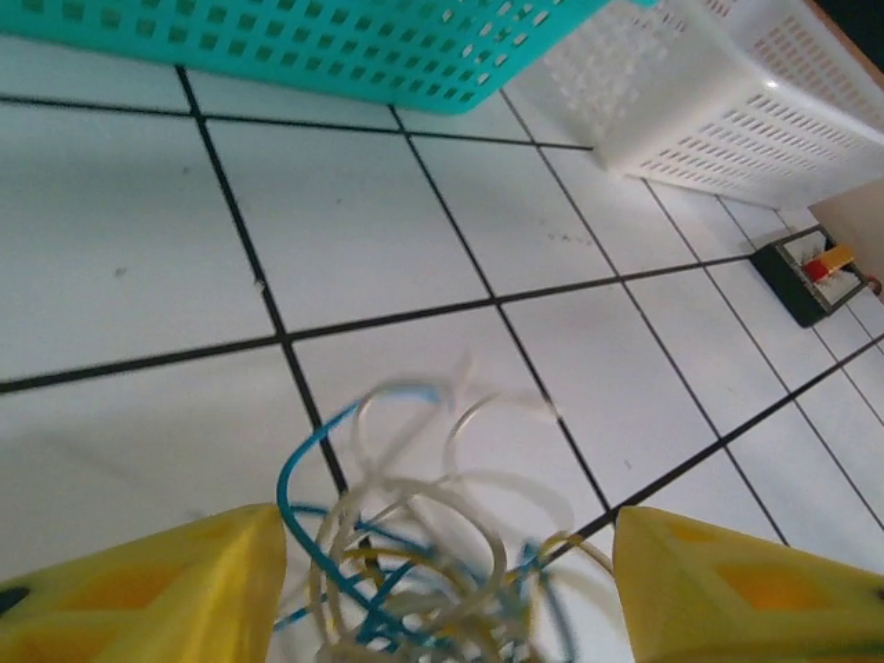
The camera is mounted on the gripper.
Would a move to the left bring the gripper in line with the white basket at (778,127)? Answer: no
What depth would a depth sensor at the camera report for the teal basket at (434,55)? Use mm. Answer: 243 millimetres
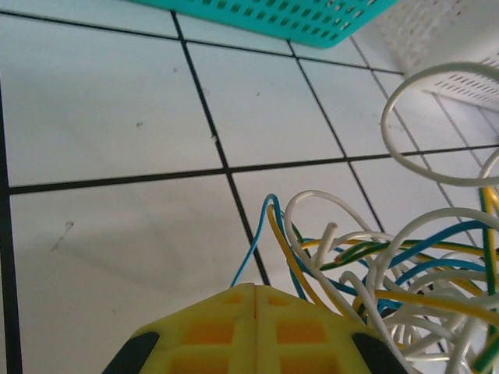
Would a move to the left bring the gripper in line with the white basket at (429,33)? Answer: no
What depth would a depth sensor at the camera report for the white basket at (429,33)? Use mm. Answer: 298 millimetres
